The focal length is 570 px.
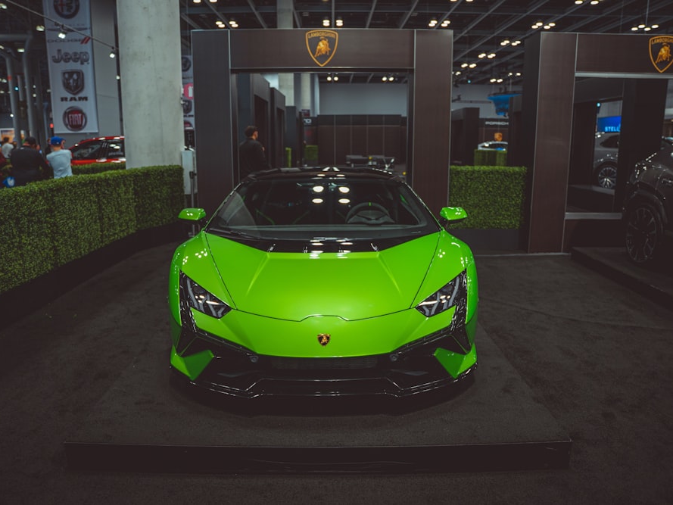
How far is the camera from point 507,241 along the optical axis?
8.95 m

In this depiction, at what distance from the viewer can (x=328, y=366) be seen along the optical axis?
281 centimetres

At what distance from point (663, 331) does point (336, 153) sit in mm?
31563

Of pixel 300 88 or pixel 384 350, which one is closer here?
pixel 384 350

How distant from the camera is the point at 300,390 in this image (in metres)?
2.80

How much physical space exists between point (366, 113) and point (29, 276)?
42276mm

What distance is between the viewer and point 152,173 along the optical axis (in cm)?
894

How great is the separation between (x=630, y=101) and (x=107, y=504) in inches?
486

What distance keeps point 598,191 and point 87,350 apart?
11628mm

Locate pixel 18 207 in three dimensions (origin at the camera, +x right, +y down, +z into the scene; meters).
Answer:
(-2.96, -0.42, 5.22)

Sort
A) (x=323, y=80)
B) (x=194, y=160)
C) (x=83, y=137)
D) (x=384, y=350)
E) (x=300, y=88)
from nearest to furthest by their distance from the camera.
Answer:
(x=384, y=350), (x=194, y=160), (x=83, y=137), (x=300, y=88), (x=323, y=80)

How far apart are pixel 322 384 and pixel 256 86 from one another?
13.3m

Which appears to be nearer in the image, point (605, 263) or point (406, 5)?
point (605, 263)

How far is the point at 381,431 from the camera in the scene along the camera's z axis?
2.99 meters

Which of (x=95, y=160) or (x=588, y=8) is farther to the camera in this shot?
(x=588, y=8)

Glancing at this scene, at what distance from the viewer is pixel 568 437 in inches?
113

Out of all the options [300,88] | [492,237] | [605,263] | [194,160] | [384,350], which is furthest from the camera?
[300,88]

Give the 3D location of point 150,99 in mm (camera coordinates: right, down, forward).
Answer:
(-3333, -2737, 10089)

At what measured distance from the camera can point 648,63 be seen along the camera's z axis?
27.2ft

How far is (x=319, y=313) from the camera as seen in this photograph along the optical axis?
2.88 metres

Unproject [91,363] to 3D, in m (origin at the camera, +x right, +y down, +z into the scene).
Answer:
(-1.86, 0.84, 4.27)

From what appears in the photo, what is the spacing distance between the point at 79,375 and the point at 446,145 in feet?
21.7

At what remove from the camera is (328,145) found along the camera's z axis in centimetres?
3537
